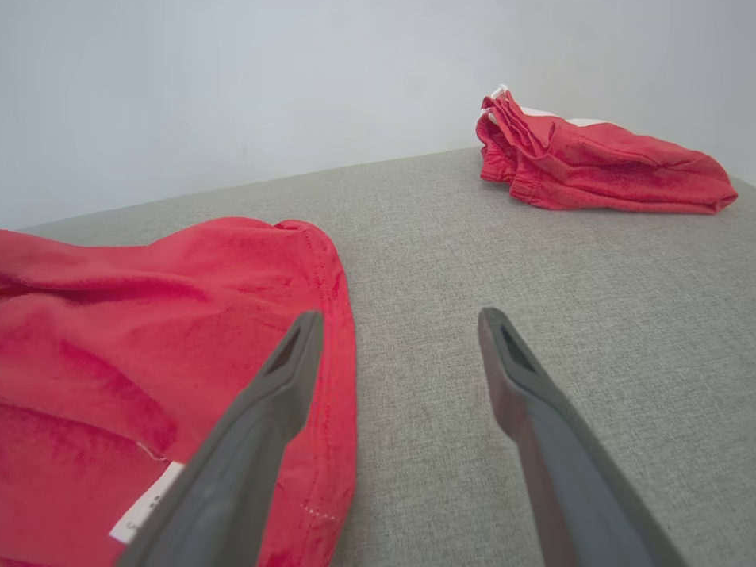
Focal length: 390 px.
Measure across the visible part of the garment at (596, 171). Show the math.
Actual size ≈ 19.7 cm
Edges: (477, 131), (715, 212)
Apparent size = √((715 − 477)² + (212 − 131)²) = 251 px
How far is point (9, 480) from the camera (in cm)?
14.2
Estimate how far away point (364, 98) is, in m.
0.539
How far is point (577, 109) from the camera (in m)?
0.584
